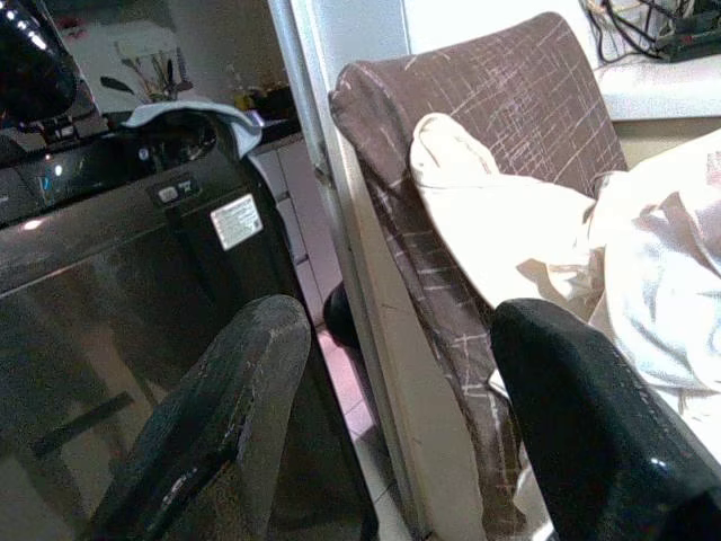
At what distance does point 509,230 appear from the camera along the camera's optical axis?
0.334 meters

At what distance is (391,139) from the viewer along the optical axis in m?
0.331

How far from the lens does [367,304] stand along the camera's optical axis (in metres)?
0.677

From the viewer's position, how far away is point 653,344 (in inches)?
10.58

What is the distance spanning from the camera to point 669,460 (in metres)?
0.055

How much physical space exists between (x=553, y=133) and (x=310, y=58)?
27.7cm

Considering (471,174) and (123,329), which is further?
(123,329)

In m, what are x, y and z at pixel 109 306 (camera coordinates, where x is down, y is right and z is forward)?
(0.032, -0.251, 0.443)

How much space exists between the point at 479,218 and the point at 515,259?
4.2 centimetres

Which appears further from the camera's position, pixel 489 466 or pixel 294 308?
pixel 489 466

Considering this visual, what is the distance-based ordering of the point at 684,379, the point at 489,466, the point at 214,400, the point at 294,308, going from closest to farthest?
1. the point at 214,400
2. the point at 294,308
3. the point at 684,379
4. the point at 489,466

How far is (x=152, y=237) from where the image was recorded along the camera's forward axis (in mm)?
464

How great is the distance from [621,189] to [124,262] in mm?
448

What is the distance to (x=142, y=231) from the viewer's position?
45.6cm

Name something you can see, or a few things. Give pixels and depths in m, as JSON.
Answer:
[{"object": "brown fabric chair", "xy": [473, 125], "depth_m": 0.382}, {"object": "white label", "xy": [234, 220], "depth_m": 0.526}, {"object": "black washing machine", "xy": [136, 293], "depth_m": 0.460}, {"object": "cream garment", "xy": [507, 225], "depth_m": 0.334}]

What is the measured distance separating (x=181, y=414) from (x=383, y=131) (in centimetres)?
29.7

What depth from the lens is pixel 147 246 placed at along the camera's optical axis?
1.513ft

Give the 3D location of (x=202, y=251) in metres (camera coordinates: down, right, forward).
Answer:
(-0.023, -0.181, 0.502)
